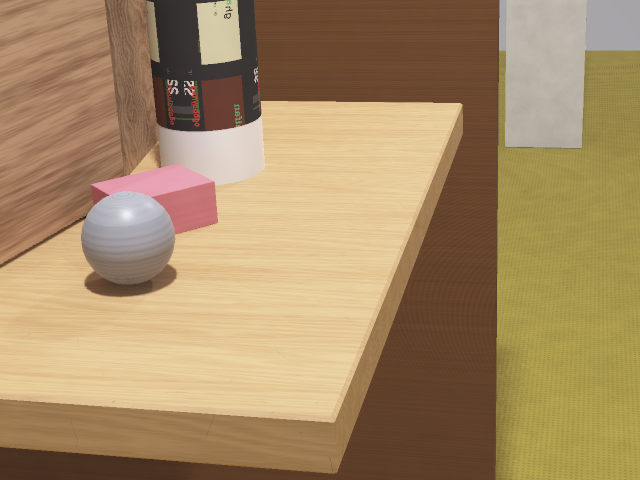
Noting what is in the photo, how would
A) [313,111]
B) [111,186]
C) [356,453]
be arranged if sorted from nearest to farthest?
1. [111,186]
2. [313,111]
3. [356,453]

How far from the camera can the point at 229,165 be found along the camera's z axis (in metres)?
0.838

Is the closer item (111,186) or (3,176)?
(3,176)

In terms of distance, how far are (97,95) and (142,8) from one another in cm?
14.8

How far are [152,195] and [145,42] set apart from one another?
220 millimetres

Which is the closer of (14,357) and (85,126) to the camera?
(14,357)

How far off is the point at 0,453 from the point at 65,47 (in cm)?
97.4

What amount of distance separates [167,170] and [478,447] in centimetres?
76.7

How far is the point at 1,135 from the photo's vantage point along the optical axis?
2.293 ft

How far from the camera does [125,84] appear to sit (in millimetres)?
861

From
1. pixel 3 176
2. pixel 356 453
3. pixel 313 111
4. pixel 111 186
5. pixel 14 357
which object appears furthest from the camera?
pixel 356 453

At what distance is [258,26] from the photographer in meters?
1.293

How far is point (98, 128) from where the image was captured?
788 mm

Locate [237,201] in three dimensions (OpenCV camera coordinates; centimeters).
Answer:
(-5.6, -2.6, 80.5)

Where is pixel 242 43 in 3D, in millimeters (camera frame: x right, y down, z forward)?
(-53, -136, 817)

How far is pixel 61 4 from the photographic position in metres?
0.737

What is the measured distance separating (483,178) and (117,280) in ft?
2.319

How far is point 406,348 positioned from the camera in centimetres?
139.9

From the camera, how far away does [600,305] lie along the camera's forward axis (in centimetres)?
273.8

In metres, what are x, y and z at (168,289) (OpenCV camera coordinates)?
(-0.086, 0.028, 0.671)

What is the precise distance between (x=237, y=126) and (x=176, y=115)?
0.141ft

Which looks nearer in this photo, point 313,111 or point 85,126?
point 85,126

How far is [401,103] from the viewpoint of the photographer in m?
1.023
